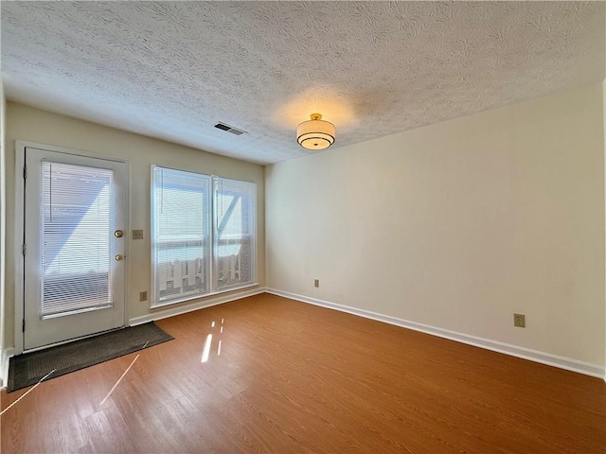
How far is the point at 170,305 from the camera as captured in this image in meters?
3.51

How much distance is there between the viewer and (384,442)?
1.44 m

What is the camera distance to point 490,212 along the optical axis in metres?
2.55

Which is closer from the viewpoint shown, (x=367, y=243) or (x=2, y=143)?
(x=2, y=143)

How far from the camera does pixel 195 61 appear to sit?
5.83ft

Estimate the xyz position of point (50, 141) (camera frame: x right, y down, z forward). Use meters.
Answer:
(-2.61, -0.89, 2.60)

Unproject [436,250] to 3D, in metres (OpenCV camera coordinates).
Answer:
(1.53, 0.27, 2.89)

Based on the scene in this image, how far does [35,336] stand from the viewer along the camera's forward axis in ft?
8.15

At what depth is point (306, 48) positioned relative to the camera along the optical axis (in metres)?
1.65

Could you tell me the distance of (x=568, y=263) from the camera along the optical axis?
218 cm

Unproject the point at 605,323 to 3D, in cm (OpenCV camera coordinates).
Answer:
(243, 78, 202)

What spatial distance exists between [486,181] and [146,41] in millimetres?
3106

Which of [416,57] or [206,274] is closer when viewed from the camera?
[416,57]

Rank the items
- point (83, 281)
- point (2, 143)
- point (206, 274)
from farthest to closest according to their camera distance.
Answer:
point (206, 274)
point (83, 281)
point (2, 143)

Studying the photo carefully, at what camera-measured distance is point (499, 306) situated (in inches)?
98.3

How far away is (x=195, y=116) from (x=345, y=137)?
5.92 feet

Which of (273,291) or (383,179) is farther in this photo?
(273,291)

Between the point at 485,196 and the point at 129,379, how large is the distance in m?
3.66

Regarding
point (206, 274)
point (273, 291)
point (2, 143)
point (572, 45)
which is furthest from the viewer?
point (273, 291)

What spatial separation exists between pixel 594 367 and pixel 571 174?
1.60 m

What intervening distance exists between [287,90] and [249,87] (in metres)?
0.32

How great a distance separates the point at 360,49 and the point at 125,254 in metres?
3.28

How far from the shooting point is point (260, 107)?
2.45 metres
